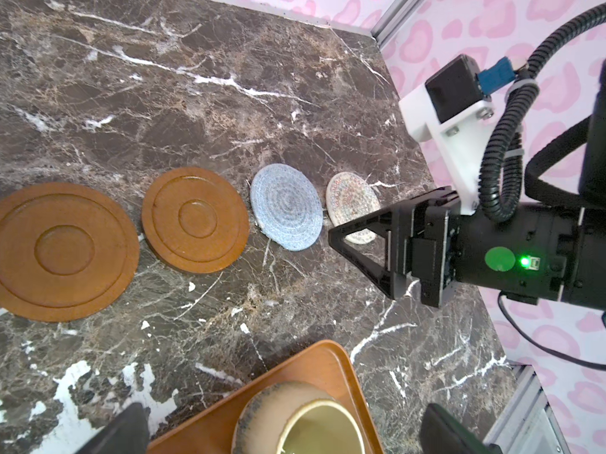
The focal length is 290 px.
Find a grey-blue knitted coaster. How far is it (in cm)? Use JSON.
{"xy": [288, 210], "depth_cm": 36.2}
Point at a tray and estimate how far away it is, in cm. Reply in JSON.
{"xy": [319, 365], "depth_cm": 33.1}
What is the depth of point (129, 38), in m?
0.322
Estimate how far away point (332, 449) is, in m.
0.246
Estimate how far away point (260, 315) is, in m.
0.315
